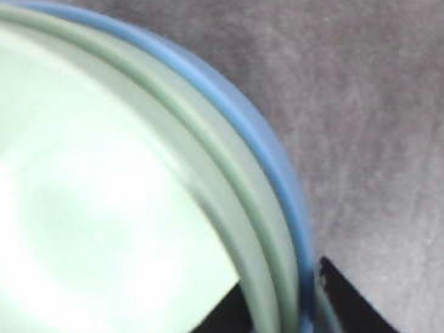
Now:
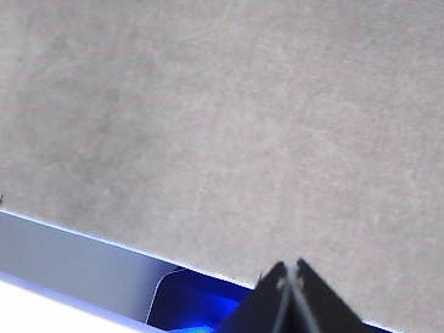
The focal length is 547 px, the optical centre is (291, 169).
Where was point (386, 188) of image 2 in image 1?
out of view
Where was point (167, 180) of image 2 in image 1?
out of view
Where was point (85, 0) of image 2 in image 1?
out of view
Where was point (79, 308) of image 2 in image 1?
out of view
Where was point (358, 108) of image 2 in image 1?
out of view
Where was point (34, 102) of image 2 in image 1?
out of view
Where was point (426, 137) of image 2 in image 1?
out of view
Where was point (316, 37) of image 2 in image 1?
out of view
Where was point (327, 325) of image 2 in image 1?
on the gripper
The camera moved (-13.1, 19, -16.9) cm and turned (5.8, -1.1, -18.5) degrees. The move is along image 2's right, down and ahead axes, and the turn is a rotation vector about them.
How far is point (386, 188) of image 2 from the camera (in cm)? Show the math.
Same point in image 1: out of view, so can't triangulate
Estimated depth ≈ 35.7 cm
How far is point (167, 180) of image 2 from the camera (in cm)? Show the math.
Same point in image 1: out of view, so can't triangulate
Estimated depth ≈ 39.7 cm
